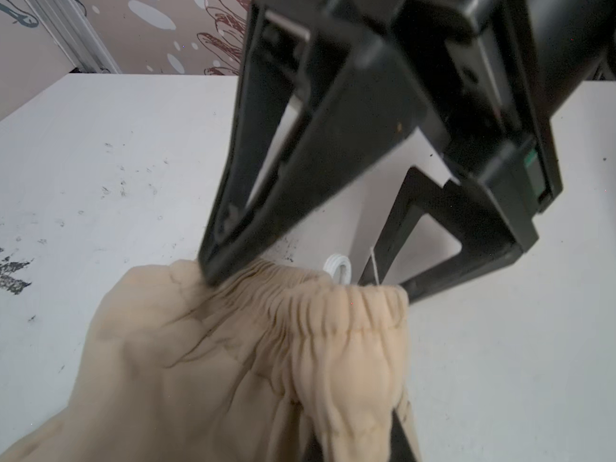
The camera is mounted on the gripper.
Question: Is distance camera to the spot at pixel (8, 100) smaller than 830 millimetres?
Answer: yes

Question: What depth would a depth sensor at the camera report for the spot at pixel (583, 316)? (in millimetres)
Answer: Depth: 157 millimetres.

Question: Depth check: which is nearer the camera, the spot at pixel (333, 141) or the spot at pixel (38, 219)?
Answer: Going with the spot at pixel (333, 141).

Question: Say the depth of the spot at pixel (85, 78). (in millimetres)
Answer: Approximately 496 millimetres.

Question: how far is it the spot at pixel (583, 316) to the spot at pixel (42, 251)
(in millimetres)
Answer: roughly 387 millimetres

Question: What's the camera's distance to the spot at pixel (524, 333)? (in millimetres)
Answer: 161 millimetres or so.

